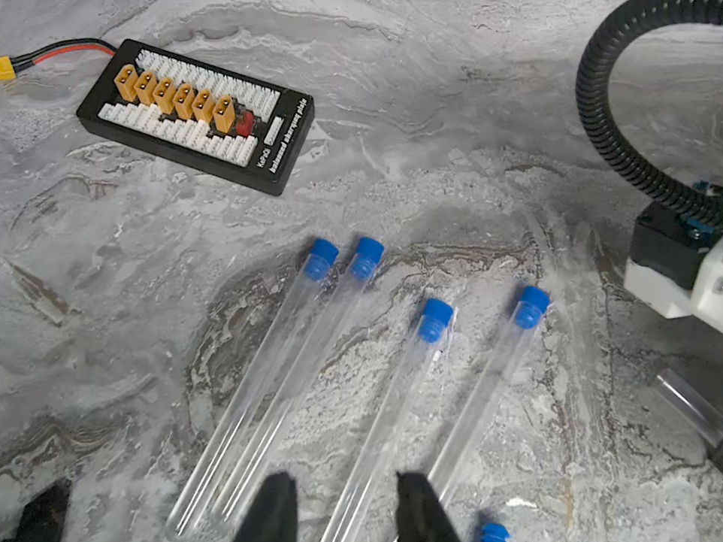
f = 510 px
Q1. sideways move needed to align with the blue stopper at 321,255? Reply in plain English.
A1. The off-center distance of the blue stopper at 321,255 from the gripper centerline is 1.7 cm to the left.

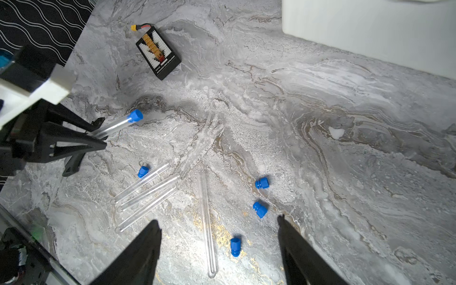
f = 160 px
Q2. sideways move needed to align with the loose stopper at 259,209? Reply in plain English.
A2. The off-center distance of the loose stopper at 259,209 from the gripper centerline is 5.8 cm to the right.

